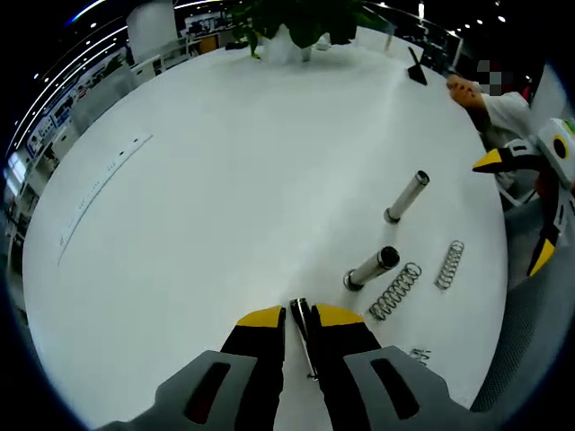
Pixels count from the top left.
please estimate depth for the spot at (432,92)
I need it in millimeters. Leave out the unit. 423
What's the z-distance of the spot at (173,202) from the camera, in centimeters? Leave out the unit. 17
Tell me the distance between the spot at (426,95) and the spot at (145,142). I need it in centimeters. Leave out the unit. 70
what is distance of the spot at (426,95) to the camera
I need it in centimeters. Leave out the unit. 38
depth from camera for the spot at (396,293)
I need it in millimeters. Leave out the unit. 125
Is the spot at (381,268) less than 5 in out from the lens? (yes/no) Yes
